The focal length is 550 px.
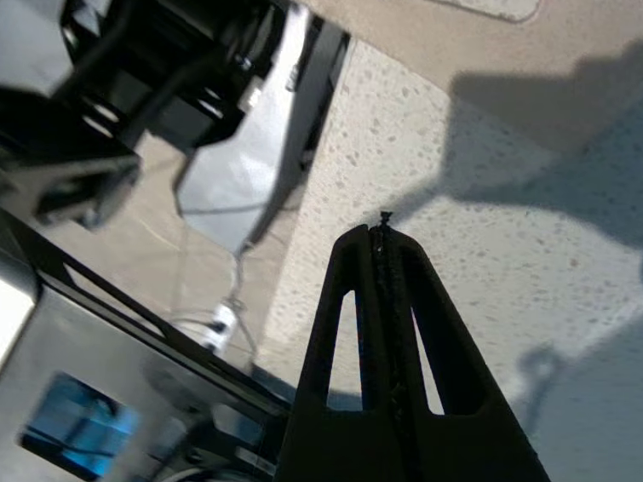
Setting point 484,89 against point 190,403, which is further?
point 190,403

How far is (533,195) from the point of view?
0.240m

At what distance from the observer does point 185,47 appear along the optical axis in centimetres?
79.3

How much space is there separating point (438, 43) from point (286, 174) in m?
0.663

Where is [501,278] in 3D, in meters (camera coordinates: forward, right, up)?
(0.265, 0.087, -0.019)

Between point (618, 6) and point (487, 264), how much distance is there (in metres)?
0.119

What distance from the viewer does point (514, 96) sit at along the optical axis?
219 mm

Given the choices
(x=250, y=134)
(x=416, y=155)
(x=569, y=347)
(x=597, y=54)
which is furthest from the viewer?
(x=250, y=134)

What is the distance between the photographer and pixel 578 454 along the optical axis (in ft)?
1.042

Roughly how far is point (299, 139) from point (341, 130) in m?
0.616

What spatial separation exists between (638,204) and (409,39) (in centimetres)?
11.9

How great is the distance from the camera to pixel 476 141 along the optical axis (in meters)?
0.235

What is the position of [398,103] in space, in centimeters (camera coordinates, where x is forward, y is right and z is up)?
(23.5, 3.2, 5.8)

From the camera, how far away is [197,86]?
833 millimetres

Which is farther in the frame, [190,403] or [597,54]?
[190,403]

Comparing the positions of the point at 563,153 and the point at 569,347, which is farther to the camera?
the point at 569,347

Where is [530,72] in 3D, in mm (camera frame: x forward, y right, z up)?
(212, 80, 64)

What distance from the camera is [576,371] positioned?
11.26 inches

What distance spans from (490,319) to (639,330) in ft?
0.232

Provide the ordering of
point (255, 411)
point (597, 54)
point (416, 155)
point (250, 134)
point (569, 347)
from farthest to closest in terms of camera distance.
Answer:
point (250, 134) → point (255, 411) → point (569, 347) → point (416, 155) → point (597, 54)

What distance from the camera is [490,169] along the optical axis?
239mm

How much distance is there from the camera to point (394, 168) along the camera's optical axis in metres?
0.250

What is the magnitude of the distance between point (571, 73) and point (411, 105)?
0.062 m
